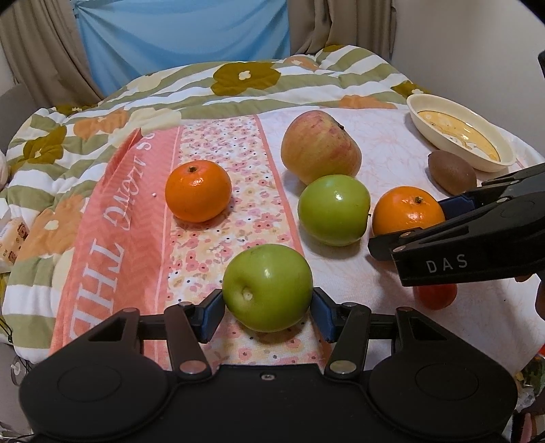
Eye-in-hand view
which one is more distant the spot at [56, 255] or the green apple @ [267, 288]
spot at [56, 255]
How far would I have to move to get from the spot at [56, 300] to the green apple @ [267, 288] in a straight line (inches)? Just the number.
20.5
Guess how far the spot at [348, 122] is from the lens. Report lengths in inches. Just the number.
12.5
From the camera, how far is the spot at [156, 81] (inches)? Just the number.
35.7
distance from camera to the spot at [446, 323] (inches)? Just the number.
5.9
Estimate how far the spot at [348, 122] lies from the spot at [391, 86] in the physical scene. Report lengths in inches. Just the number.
33.0
